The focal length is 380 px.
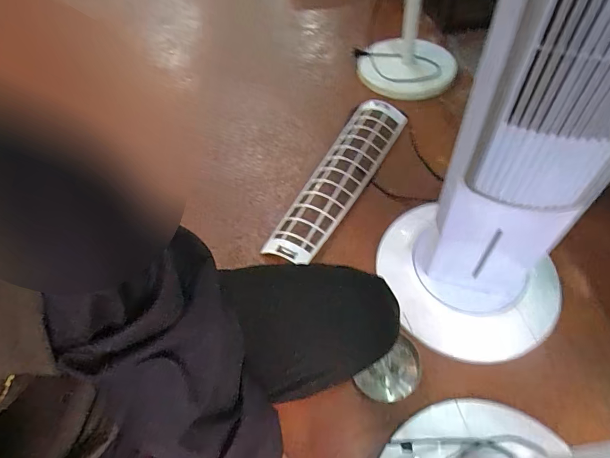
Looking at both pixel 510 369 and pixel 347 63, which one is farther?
pixel 347 63

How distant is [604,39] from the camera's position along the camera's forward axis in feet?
0.879

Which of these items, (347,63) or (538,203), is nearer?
(538,203)

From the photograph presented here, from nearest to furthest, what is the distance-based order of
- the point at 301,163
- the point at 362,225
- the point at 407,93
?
the point at 362,225, the point at 301,163, the point at 407,93

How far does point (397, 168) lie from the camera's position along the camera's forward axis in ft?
3.018

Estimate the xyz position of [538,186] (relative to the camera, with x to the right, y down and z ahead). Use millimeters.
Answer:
(261, -48, 405)

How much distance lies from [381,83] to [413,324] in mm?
775

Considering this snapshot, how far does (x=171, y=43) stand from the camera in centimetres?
162.9

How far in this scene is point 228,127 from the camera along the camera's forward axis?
3.690 feet

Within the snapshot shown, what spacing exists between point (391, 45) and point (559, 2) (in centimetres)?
98.8

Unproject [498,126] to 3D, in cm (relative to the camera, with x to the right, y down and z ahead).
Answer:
(19.9, -10.6, 37.2)

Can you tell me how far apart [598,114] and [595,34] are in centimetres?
7.7

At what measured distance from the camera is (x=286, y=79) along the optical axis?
1.330 meters

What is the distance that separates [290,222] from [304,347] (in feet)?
1.490

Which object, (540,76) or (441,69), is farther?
(441,69)

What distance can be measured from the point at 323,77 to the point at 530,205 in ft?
3.074

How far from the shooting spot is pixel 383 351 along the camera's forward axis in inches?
16.12

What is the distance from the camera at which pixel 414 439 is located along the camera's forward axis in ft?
1.823

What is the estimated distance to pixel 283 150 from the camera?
1.011m

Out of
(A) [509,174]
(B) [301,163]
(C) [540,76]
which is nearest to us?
(C) [540,76]

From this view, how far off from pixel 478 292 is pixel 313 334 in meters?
0.391

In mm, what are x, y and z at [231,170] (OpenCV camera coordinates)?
(-188, -154, 997)

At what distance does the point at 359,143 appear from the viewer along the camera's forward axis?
3.073 ft
